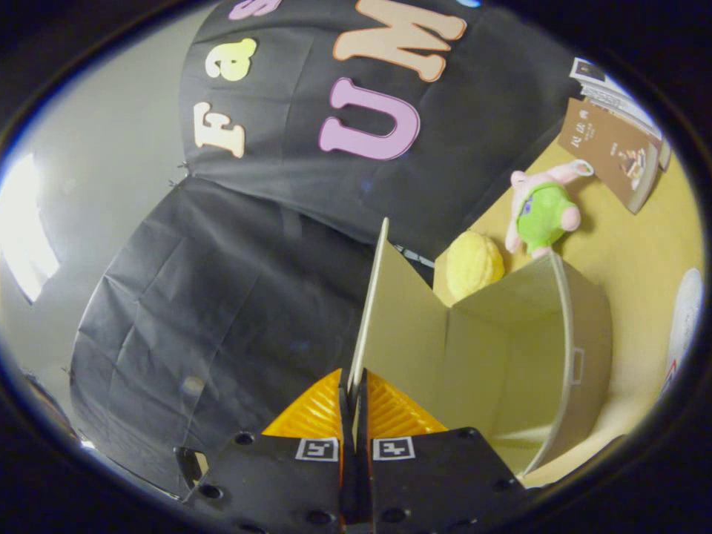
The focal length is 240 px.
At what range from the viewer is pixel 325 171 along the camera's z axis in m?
0.881

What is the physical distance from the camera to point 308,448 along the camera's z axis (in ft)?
0.194

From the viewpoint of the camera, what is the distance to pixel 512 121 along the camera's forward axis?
470 millimetres

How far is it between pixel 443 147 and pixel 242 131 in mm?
798

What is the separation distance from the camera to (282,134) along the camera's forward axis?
0.780m

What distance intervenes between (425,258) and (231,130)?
1108 mm

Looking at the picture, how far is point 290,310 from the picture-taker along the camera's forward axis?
2.684 feet

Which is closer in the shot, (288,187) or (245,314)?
(245,314)

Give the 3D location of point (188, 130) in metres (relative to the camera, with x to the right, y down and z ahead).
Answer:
(-0.850, -0.814, 0.822)

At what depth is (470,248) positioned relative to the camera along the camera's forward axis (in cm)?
52.8

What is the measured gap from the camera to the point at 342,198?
3.160ft

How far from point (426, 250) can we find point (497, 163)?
535mm

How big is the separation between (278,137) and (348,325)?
34.12 inches

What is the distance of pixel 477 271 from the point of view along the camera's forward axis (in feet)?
1.609

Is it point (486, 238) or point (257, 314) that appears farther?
point (257, 314)

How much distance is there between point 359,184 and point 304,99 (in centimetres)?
43.3

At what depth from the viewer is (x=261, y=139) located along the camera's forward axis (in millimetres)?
814

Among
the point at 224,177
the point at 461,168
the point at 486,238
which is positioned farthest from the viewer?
the point at 224,177

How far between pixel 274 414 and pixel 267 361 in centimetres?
21.2

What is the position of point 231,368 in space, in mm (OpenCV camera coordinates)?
(-414, 384, 667)

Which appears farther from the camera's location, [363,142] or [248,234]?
[248,234]

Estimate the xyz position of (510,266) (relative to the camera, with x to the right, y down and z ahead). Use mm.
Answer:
(361, -5, 487)

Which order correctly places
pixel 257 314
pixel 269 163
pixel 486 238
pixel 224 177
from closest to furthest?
pixel 486 238
pixel 257 314
pixel 269 163
pixel 224 177
